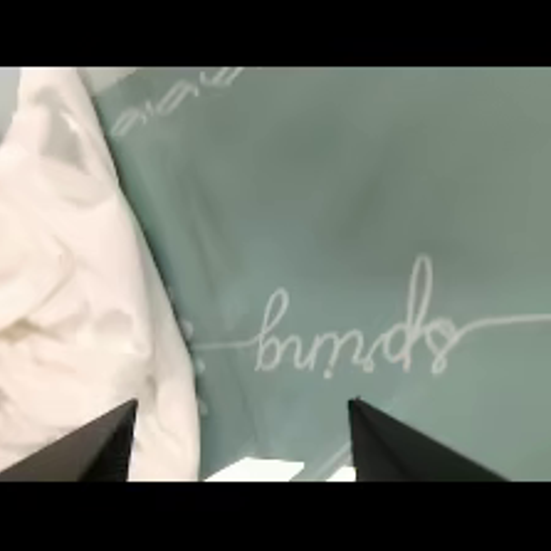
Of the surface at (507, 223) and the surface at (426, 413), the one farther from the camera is the surface at (426, 413).
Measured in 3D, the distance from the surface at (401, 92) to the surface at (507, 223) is 6cm.
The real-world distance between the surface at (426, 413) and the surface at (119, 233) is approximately 17cm.
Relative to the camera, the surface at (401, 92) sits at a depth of 20cm.
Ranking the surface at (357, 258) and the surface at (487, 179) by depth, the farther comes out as the surface at (357, 258).
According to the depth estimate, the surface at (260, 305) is 26cm from the camera.
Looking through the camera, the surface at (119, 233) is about 28cm away.
